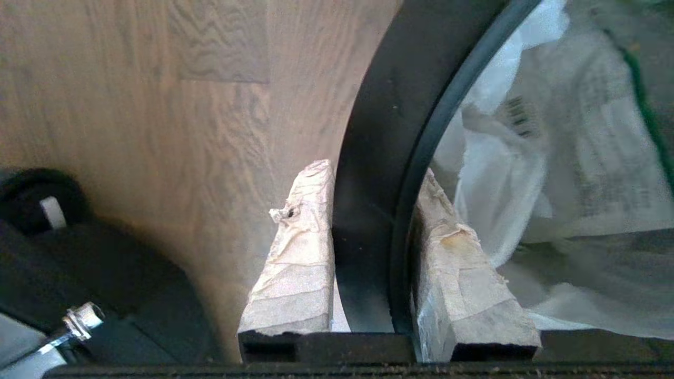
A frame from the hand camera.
The point at column 57, row 266 or the point at column 119, row 266: which one is farther away from the camera?
=> the point at column 119, row 266
What's the z-distance of the point at column 121, row 142 from the camera?
=> around 537 mm
What's the depth of the point at column 125, row 229 in this frame?
=> around 610 mm
Where along the depth axis is the point at column 61, row 69, counting from the camera?
=> around 509 mm
Is the point at column 19, row 350 or the point at column 174, row 27 the nearer one?
=> the point at column 19, row 350
Please determine how far apart the point at column 19, row 350 and the point at column 61, row 69 are.
=> around 393 mm
